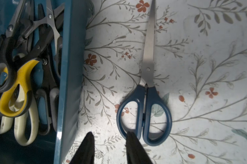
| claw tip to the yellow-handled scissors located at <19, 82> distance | 14.3 cm |
